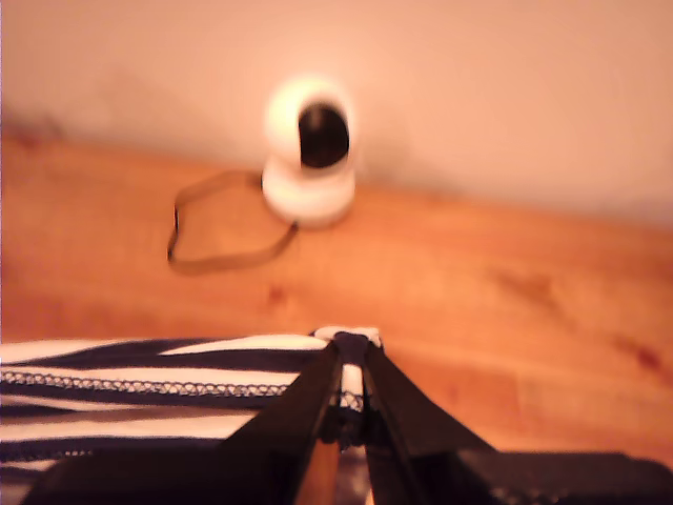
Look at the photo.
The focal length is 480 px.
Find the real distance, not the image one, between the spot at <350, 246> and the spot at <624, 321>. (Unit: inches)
9.0 inches
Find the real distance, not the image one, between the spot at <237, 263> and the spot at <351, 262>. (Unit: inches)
3.8 inches
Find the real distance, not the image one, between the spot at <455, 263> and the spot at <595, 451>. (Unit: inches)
6.8 inches
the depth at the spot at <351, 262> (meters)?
0.413 meters
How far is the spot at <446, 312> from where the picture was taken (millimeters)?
380 millimeters
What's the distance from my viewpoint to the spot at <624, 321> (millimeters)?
383 millimeters
